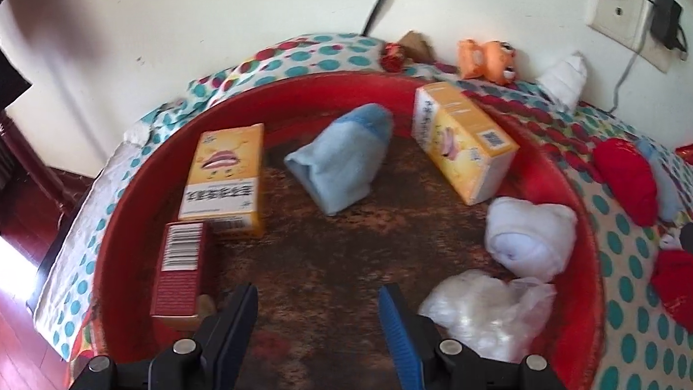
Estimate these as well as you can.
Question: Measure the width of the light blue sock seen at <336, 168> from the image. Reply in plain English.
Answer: The width of the light blue sock seen at <336, 168> is 4.7 centimetres.

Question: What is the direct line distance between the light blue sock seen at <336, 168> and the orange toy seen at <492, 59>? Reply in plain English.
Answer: The distance of the light blue sock seen at <336, 168> from the orange toy seen at <492, 59> is about 26.0 centimetres.

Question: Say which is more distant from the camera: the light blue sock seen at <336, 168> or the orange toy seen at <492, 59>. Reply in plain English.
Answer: Checking the light blue sock seen at <336, 168> against the orange toy seen at <492, 59>, the farther from the camera turns out to be the orange toy.

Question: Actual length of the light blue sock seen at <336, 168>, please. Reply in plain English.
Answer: The physical length of the light blue sock seen at <336, 168> comes to roughly 7.2 centimetres.

